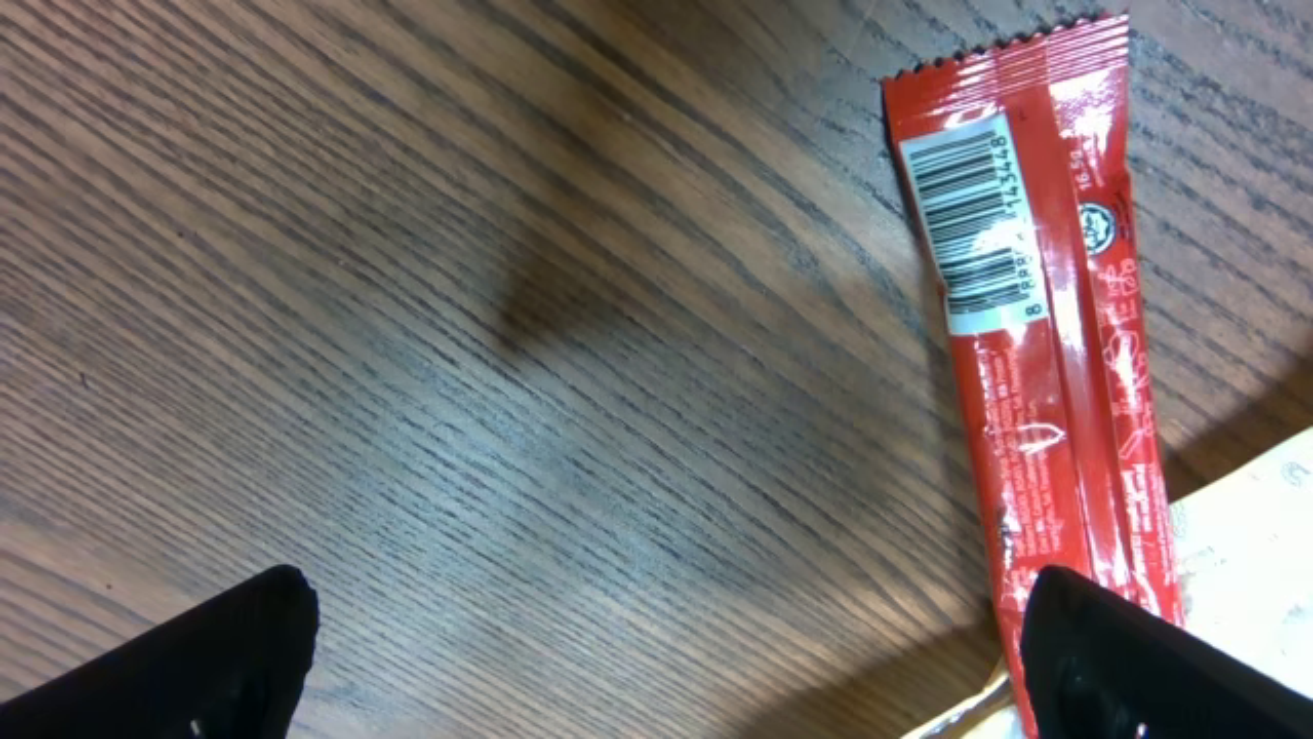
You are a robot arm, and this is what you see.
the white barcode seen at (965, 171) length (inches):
1.3
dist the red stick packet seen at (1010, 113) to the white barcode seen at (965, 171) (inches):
0.4
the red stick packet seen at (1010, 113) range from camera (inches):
3.9
